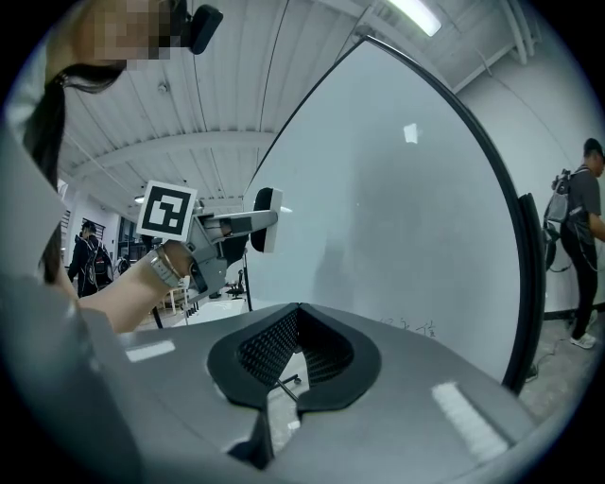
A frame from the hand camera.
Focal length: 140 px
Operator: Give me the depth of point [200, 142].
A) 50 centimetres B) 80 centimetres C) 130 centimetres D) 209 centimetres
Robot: C
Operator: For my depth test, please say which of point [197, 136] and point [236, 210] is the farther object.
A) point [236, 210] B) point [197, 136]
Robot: A
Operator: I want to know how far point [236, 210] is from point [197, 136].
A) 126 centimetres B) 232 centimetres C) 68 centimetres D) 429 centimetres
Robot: B
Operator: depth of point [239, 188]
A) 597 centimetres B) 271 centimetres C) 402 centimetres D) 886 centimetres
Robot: B
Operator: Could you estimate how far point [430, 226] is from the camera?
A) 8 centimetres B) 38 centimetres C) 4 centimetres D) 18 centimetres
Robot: D
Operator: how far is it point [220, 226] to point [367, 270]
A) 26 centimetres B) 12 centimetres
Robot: A
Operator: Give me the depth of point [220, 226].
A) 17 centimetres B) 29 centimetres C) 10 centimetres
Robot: A
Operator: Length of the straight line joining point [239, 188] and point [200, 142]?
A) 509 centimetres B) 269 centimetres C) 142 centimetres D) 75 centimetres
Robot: C
